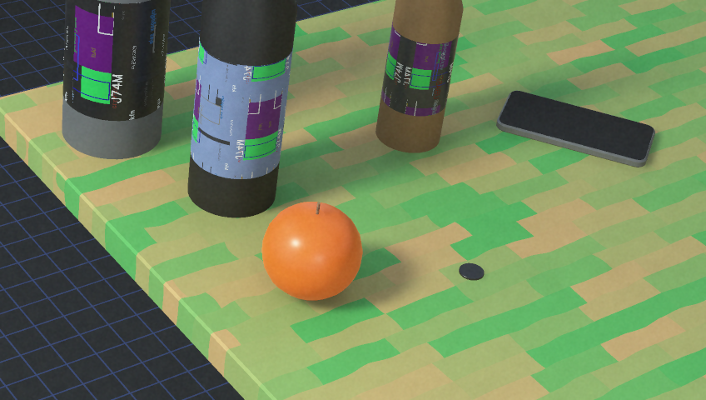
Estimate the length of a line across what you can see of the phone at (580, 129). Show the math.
True size ≈ 14.4 cm
Opposite edges: (502, 108), (650, 148)
Size in pixels = √((650 - 502)² + (148 - 108)²) = 153 px
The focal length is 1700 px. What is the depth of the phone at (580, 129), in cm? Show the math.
Distance = focal length · true size / size in pixels = 1700 · 14.4 / 153 = 160.0 cm
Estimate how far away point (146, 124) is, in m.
1.48
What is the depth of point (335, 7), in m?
3.25
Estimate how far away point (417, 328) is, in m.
1.35
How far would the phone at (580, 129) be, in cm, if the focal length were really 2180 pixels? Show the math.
Distance = focal length · true size / size in pixels = 2180 · 14.4 / 153 = 205.2 cm
